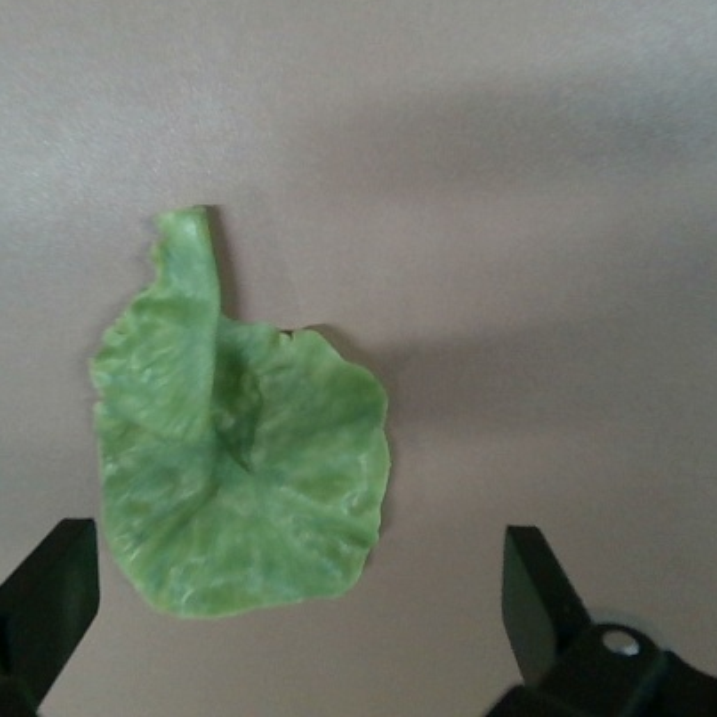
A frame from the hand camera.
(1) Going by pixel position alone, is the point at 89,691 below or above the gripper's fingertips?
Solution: Below.
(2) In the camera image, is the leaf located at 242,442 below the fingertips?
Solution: No.
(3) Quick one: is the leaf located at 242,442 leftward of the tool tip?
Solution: Yes.
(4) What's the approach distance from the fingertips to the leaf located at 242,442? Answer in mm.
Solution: 79 millimeters.
